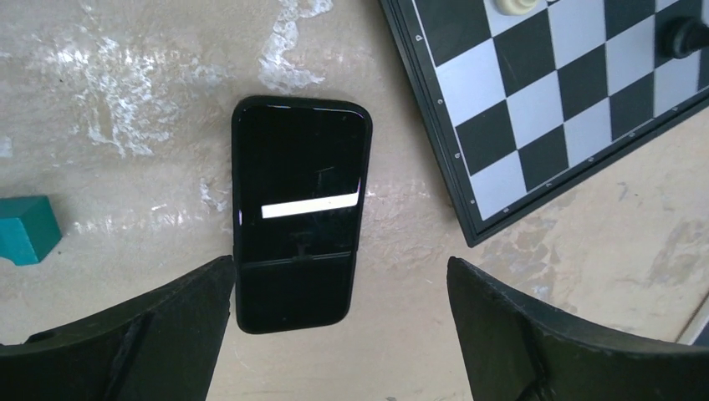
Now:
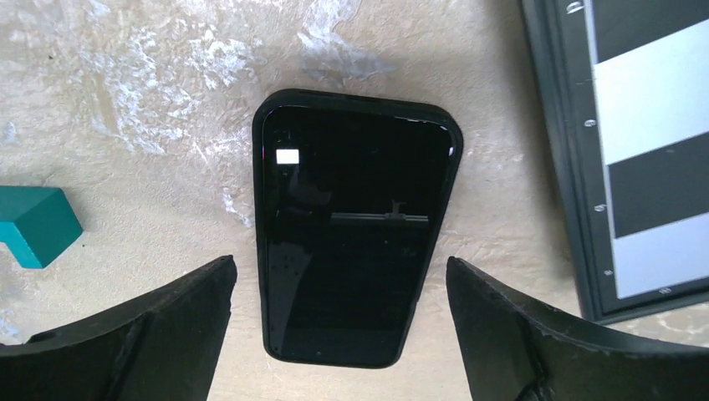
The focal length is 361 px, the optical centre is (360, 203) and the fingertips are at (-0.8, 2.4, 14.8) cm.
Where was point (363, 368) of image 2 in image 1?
[319, 326]
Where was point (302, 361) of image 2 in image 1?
[270, 330]
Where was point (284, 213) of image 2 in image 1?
[254, 193]
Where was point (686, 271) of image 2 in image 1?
[512, 194]
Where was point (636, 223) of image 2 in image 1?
[479, 163]
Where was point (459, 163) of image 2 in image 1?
[371, 141]
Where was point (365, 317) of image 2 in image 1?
[319, 276]
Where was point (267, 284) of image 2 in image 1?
[240, 261]
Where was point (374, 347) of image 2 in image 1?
[327, 305]
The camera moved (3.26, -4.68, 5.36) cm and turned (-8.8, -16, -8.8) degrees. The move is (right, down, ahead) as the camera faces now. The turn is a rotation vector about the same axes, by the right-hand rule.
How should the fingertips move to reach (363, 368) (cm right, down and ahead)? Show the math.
In image 1: (319, 326)
Lens distortion: small
Without the rotation = (319, 326) rotated by (8.8, 16, 8.8) degrees = (406, 267)
Shift in y = 267 - 368 = -101 px
Pixels from centre = 267 - 203 = 64 px
Depth = (focal length * move down - pixels from centre * move ahead) / shift = (361 * (-4.68) - 64 * 5.36) / (-101) = (-1689.48 - 343.04) / (-101) = -2032.52 / (-101) = 20.1 cm
Right of the camera = (x - centre x) * depth / focal length = (363 - 360) * 20.1 / 361 = 0.2 cm
Down from the camera = (y - centre y) * depth / focal length = (368 - 203) * 20.1 / 361 = 9.2 cm
Offset = (right, down, depth) - fingertips = (0.2, 9.2, 20.1) - (-0.8, 2.4, 14.8) = (1.0, 6.8, 5.3) cm
If I closed now, would that point be between the fingertips? no
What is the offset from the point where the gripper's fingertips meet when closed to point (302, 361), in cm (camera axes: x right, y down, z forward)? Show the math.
In image 1: (270, 330)
Lens distortion: small
Without the rotation = (270, 330) rotated by (8.8, 16, 8.8) degrees = (361, 261)
Shift in y = 261 - 361 = -100 px
Pixels from centre = 261 - 203 = 58 px
Depth = (focal length * move down - pixels from centre * move ahead) / shift = (361 * (-4.68) - 58 * 5.36) / (-100) = (-1689.48 - 310.88) / (-100) = -2000.36 / (-100) = 20.0 cm
Right of the camera = (x - centre x) * depth / focal length = (302 - 360) * 20.0 / 361 = -3.2 cm
Down from the camera = (y - centre y) * depth / focal length = (361 - 203) * 20.0 / 361 = 8.8 cm
Offset = (right, down, depth) - fingertips = (-3.2, 8.8, 20.0) - (-0.8, 2.4, 14.8) = (-2.4, 6.4, 5.2) cm
If I closed now, would that point be between the fingertips? no
